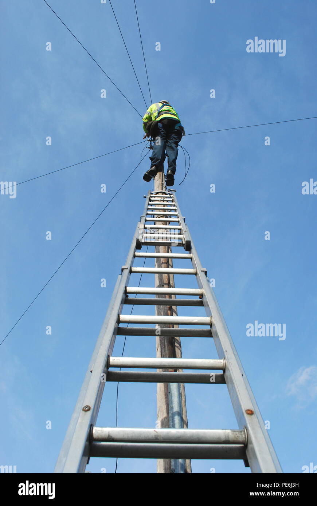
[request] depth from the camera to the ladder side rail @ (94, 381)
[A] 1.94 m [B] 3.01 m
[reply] [B]
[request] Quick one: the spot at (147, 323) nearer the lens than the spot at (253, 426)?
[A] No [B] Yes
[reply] [A]
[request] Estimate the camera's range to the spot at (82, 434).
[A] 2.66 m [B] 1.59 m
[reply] [A]
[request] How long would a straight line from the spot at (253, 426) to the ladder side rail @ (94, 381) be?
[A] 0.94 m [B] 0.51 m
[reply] [A]
